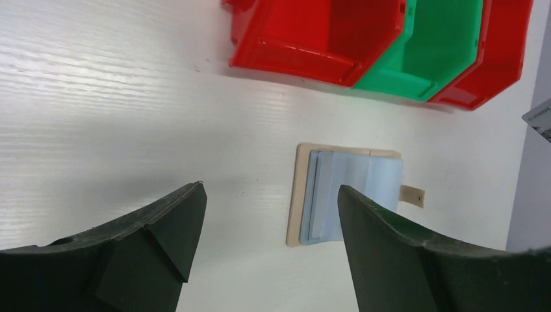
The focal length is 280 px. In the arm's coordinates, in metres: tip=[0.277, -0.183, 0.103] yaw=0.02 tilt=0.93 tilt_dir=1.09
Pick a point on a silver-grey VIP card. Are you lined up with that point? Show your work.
Silver-grey VIP card: at (536, 117)
Spot straight below the gripper: (212, 168)
Gap right in the image: about 0.247 m
Gap up in the image: about 0.043 m
Image right, in the arm's axes = (cos(yaw), sin(yaw)) = (cos(0.02), sin(0.02)) = (1.000, 0.020)
Image up, in the arm's axes = (-sin(yaw), cos(yaw)) = (-0.020, 1.000)
Move = gap right * image right + gap up * image up = 0.247 * (1.000, 0.020) + 0.043 * (-0.020, 1.000) = (0.246, 0.048) m
Target = tip + move = (0.277, -0.183) + (0.246, 0.048) = (0.523, -0.135) m
Distance to move = sqrt(0.246^2 + 0.048^2) = 0.251 m
Lined up (within 0.02 m)? 0.251 >= 0.02, so no
